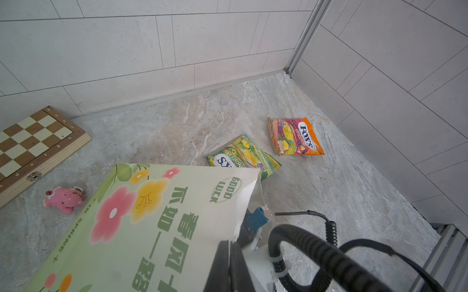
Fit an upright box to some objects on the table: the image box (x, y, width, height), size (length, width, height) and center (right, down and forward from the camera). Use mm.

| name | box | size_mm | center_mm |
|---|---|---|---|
| pink toy figurine | [43, 186, 40, 28] | [62, 42, 35] | [-328, 96, 297] |
| orange candy bag | [268, 117, 56, 38] | [154, 117, 38] | [184, -20, 518] |

